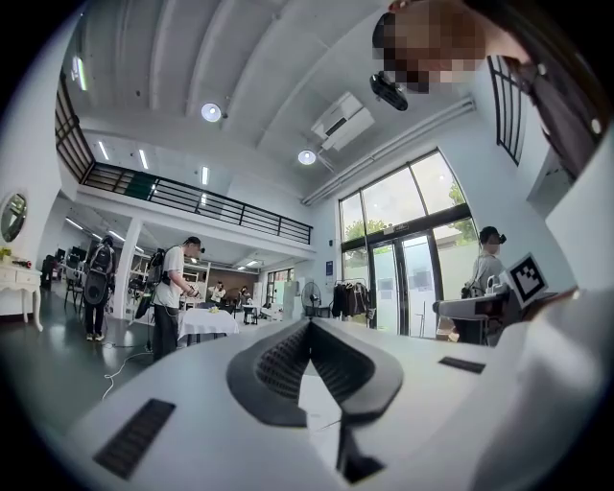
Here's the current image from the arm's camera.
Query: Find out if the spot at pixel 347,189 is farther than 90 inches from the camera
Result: yep
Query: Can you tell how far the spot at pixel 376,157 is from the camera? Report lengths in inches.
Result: Around 133.1 inches.
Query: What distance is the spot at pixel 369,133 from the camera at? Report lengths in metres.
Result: About 3.562 metres from the camera.
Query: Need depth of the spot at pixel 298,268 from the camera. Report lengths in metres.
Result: Roughly 5.796 metres.
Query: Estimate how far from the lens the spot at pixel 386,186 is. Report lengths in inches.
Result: The spot at pixel 386,186 sits about 145.4 inches away.
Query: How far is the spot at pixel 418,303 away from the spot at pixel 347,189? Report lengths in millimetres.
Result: approx 3796 millimetres
